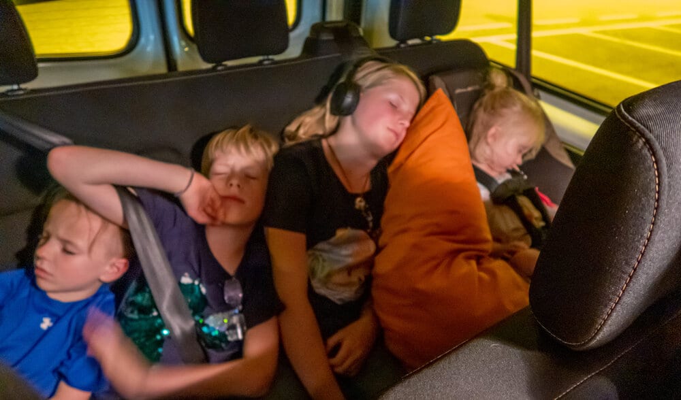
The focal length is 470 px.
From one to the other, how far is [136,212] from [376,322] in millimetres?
700

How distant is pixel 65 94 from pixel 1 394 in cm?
89

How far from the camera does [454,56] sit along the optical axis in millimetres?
1941

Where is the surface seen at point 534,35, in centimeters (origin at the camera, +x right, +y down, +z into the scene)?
(300, -255, 731)

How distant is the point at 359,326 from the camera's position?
130cm

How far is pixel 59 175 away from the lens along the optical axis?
1102 millimetres

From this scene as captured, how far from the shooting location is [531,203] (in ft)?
5.74

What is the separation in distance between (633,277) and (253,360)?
0.87 m

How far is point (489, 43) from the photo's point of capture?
6051 mm

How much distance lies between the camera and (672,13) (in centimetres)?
868

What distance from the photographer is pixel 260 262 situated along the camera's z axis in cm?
128

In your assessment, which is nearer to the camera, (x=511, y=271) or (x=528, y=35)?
(x=511, y=271)

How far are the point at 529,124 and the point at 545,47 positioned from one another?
560cm

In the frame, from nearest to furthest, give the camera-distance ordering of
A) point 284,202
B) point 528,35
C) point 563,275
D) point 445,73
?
point 563,275 < point 284,202 < point 445,73 < point 528,35

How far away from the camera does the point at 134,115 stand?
1323mm

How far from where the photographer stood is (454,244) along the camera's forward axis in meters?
1.28

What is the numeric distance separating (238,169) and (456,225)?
2.06ft

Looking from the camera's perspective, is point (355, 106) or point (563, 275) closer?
point (563, 275)

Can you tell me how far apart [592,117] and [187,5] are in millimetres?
1883

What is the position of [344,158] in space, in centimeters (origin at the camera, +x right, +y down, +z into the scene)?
(1, -12, 137)

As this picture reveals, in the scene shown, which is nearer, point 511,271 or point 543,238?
point 511,271

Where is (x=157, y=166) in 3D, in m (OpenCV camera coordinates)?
(-0.46, -0.08, 1.18)

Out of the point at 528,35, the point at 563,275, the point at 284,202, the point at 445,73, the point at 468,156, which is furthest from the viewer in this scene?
the point at 528,35
